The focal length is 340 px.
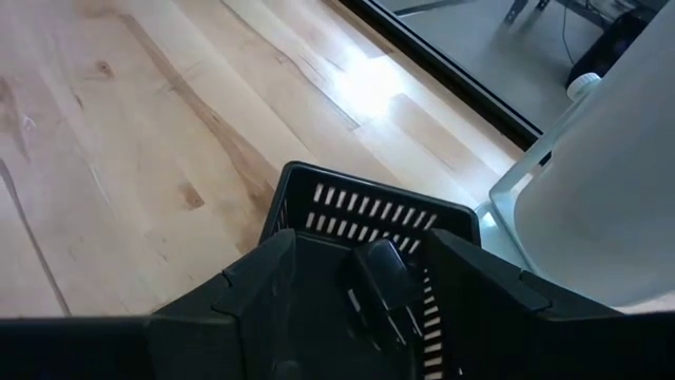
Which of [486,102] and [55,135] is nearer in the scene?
[55,135]

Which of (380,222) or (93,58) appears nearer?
(380,222)

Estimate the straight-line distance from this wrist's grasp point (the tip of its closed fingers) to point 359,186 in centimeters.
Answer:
8.3

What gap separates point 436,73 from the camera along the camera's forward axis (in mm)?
372

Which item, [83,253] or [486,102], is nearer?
[83,253]

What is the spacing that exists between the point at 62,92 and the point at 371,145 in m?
0.236

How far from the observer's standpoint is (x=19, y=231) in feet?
0.615

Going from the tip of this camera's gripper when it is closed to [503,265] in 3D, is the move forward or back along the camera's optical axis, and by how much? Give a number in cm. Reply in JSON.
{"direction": "back", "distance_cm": 2.9}

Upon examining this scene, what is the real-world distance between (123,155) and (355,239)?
165 millimetres

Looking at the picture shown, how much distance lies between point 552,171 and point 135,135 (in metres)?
0.265

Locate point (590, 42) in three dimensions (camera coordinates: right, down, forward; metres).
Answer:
(1.807, -1.020, 2.409)

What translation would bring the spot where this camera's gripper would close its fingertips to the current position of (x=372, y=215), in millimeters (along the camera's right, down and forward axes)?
(11, -2, 91)

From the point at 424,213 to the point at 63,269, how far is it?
19.8 centimetres

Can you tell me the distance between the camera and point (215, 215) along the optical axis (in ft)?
0.719

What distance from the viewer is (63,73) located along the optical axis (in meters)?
0.260

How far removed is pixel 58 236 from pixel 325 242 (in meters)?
0.151

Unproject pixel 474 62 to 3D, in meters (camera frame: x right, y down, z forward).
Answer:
(0.835, -0.745, 2.055)

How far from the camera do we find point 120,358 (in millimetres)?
37

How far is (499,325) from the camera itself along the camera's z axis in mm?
72

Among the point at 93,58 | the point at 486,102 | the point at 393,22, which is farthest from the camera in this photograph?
the point at 393,22

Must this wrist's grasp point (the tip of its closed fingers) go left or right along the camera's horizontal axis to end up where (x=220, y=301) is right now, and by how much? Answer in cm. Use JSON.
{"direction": "left", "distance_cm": 3.1}

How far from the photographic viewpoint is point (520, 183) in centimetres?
27.0

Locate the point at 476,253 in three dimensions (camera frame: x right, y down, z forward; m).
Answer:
(0.036, 0.017, 0.088)

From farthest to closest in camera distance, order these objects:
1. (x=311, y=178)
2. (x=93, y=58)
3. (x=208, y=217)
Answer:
(x=93, y=58) → (x=208, y=217) → (x=311, y=178)

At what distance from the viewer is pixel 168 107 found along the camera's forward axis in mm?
264

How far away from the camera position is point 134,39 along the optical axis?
30.0cm

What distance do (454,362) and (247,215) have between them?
5.69 inches
